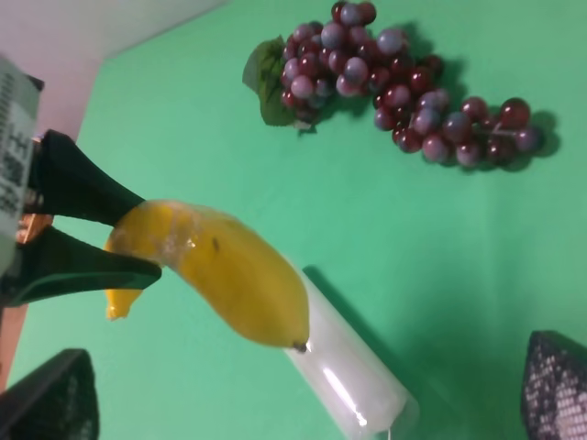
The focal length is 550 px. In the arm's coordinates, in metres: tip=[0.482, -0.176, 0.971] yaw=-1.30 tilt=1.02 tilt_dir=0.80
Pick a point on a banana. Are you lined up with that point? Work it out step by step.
Banana: at (229, 275)
Going straight down, the gripper lands: right of the picture
Error right in the picture: about -0.071 m
Error up in the picture: about 0.049 m
Picture right, in the arm's axes = (cos(yaw), sin(yaw)) = (cos(-1.30), sin(-1.30)) = (0.267, -0.964)
Picture up, in the arm's axes = (-sin(yaw), cos(yaw)) = (0.964, 0.267)
Move = error right * picture right + error up * picture up = -0.071 * (0.267, -0.964) + 0.049 * (0.964, 0.267) = (0.028, 0.082) m
New position = tip + move = (0.482, -0.176) + (0.028, 0.082) = (0.510, -0.094) m
Length of the move = sqrt(0.028^2 + 0.082^2) = 0.087 m
Lined up (within 0.02 m)? 0.087 >= 0.02, so no
